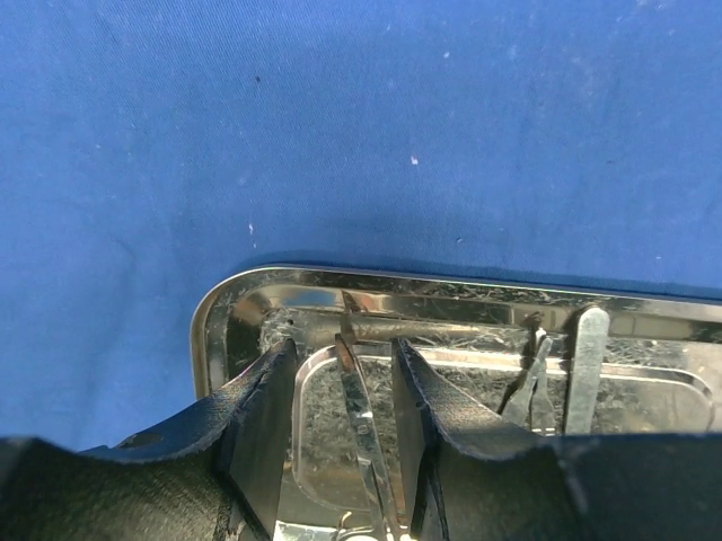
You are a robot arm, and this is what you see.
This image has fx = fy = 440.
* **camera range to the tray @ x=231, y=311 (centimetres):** 16
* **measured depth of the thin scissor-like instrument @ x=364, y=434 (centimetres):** 19
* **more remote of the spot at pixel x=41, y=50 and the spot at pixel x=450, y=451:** spot at pixel x=41, y=50
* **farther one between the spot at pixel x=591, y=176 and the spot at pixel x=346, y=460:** spot at pixel x=346, y=460
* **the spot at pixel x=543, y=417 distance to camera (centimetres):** 18
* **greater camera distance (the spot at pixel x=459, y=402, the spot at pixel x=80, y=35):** spot at pixel x=80, y=35
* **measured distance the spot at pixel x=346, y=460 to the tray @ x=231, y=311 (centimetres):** 9
